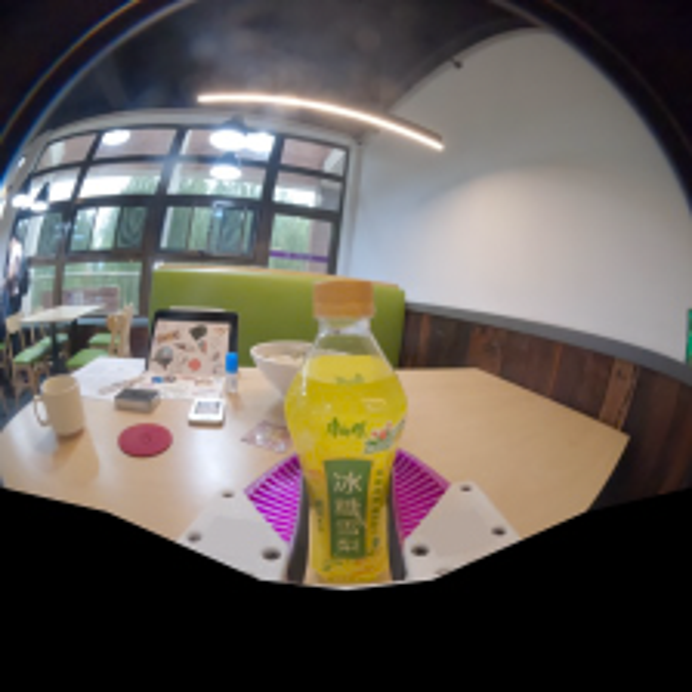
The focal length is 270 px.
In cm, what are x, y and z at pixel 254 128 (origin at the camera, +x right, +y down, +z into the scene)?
(-116.6, -271.6, 238.2)

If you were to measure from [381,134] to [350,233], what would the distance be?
1.352 meters

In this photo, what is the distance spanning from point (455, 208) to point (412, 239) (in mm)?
515

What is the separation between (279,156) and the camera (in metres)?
2.724

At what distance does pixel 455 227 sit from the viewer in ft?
4.744

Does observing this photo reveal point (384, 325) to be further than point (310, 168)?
No

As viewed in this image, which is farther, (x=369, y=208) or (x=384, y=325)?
(x=369, y=208)

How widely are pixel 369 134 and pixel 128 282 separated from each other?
3.511 m

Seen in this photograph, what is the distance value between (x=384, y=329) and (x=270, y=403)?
1.075 metres

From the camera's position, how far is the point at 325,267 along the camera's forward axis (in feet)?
11.249

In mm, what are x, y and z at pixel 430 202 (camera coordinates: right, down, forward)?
(592, -1012, 1667)

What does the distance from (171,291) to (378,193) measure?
7.335ft

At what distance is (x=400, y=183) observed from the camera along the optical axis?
2066 mm

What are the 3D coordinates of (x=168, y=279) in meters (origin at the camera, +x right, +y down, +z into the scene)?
(-0.852, -0.308, 1.047)

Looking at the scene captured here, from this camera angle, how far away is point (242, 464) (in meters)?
0.298

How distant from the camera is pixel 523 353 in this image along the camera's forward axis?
799 mm

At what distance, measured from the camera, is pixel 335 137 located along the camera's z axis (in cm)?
282.3

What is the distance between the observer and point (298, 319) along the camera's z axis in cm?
131.2

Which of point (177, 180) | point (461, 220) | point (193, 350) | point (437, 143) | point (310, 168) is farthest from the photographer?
point (310, 168)

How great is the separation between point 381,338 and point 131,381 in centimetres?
124.9

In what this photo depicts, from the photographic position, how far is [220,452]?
0.313 metres

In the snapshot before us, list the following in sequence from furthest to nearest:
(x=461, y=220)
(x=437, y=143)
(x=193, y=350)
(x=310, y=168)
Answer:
(x=310, y=168), (x=461, y=220), (x=437, y=143), (x=193, y=350)
